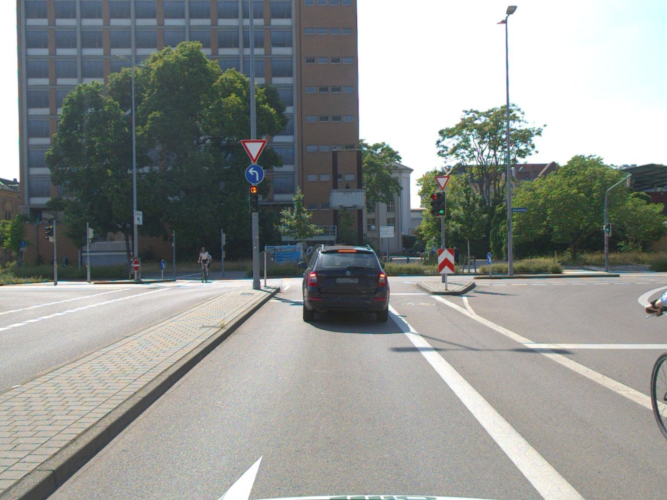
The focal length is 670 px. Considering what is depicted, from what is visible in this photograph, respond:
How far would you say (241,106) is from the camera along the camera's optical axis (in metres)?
61.0

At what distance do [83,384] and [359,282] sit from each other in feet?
22.5

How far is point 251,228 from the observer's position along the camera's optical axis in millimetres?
61373

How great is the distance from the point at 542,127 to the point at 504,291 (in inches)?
2296

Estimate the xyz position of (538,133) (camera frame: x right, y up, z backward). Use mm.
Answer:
(23125, 12573, -75292)

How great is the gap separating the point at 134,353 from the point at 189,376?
125 cm

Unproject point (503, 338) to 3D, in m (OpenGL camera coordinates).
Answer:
(2.80, -1.39, -11.05)

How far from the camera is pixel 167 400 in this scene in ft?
21.5

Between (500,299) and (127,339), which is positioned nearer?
(127,339)

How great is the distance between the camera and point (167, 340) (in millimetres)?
9844

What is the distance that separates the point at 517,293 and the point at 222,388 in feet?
49.8

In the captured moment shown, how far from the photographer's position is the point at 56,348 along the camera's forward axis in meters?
10.1

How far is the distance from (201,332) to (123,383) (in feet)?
13.3

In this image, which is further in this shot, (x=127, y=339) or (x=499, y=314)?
(x=499, y=314)

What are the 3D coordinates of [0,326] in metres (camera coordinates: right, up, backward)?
(-6.82, -1.49, -13.94)

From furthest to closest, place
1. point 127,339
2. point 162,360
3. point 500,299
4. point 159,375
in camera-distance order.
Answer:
point 500,299 > point 127,339 > point 162,360 > point 159,375

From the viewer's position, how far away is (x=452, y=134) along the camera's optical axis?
78.8 meters

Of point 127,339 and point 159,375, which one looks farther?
point 127,339

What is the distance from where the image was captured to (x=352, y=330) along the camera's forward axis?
12017 millimetres

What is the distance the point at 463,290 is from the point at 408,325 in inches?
365

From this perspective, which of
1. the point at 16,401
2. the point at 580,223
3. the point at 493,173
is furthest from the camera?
the point at 493,173

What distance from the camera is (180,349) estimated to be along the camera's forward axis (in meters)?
8.91

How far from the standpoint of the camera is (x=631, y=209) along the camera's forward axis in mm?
57968
